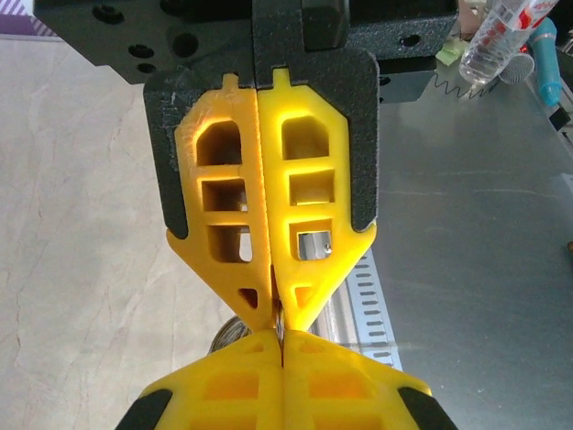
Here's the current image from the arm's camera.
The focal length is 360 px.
### Does the gap between the lens and the point at <114, 325> exceed 300 mm?
[A] Yes [B] No
A

### Which is farther away in this picture, the point at <142, 318> or the point at <223, 402>?
[A] the point at <223, 402> [B] the point at <142, 318>
B

### Let me know the depth of the point at <534, 151>.
[A] 1183 mm [B] 567 mm [C] 2466 mm
B

### Depth reading at the point at <533, 181>?
[A] 2538 mm [B] 1164 mm [C] 245 mm [D] 534 mm
D

### What distance separates the point at <479, 298> from the point at <141, 92>?
[A] 525 mm [B] 116 mm [C] 247 mm
A

### I wonder if the point at <479, 298> is further away from the camera than the point at <141, 92>.
[A] No [B] Yes
A

